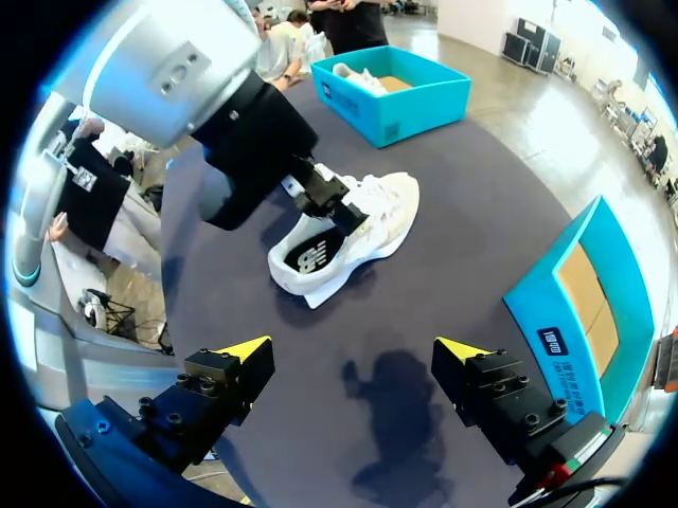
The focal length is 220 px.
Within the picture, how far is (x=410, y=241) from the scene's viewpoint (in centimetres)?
38.0

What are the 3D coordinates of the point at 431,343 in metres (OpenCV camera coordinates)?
(0.121, 0.129, 0.315)

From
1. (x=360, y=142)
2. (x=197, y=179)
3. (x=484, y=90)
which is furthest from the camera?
(x=484, y=90)

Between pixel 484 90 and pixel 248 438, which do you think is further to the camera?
pixel 484 90

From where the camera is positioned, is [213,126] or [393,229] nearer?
[213,126]

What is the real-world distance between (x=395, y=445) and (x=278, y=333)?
10.76 inches

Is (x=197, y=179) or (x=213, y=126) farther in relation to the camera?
(x=197, y=179)

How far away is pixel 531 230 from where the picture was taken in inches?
14.00

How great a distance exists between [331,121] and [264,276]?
0.457 meters

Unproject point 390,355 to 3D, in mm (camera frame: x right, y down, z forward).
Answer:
(56, 146, 318)

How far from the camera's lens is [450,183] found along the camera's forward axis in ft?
1.361

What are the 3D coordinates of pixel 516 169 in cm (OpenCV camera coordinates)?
(40.5, -22.6, 41.4)

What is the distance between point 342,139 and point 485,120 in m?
1.994

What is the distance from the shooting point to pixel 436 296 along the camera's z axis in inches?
13.41

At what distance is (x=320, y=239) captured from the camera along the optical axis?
0.346m

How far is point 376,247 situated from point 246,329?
27.3 centimetres

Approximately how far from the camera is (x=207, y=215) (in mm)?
147

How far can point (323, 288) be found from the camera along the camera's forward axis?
335 mm

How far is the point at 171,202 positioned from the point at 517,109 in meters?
3.200

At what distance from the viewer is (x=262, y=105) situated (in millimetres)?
102

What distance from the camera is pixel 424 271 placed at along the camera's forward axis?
35.8 cm

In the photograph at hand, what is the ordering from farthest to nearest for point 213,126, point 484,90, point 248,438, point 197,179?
point 484,90, point 197,179, point 248,438, point 213,126

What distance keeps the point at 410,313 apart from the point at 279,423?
0.296 meters
